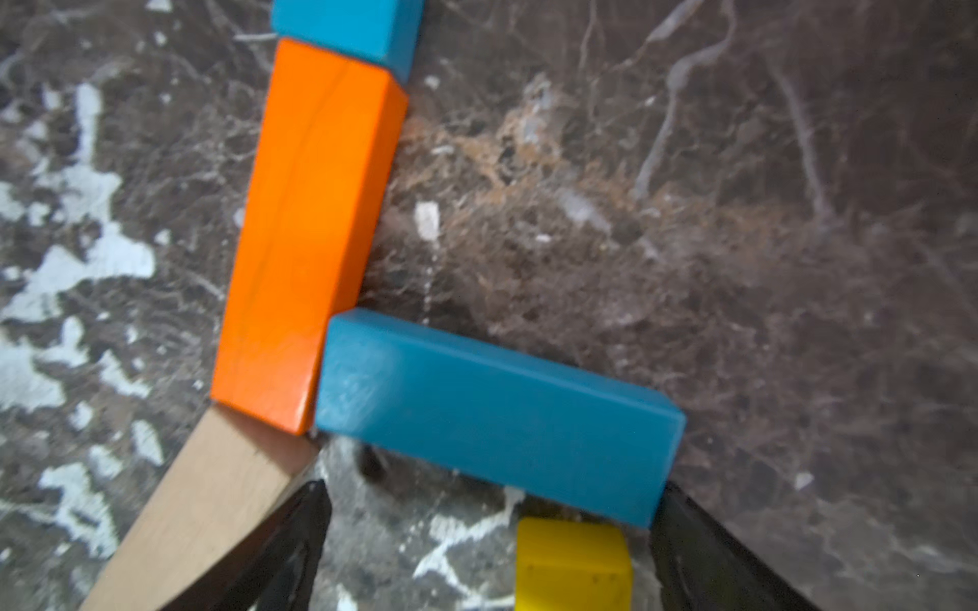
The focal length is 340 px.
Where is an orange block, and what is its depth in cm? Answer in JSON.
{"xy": [337, 103], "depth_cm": 8.0}
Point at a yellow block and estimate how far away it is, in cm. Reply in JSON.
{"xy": [572, 558], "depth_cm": 9.0}
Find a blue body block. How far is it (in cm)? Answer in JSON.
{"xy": [507, 416], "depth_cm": 8.2}
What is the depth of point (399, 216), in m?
0.096
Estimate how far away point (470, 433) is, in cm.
8.4
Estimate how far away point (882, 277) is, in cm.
8.5
